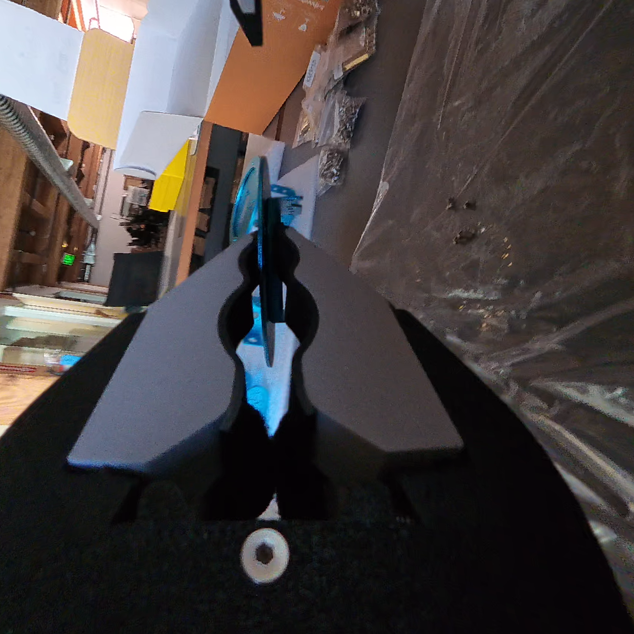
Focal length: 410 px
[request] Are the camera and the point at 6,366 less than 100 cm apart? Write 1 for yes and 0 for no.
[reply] 0
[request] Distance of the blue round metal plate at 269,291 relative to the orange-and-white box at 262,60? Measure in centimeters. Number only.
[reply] 38.8
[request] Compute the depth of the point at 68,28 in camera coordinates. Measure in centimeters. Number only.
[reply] 100.8
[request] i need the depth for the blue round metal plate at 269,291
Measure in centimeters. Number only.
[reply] 12.9
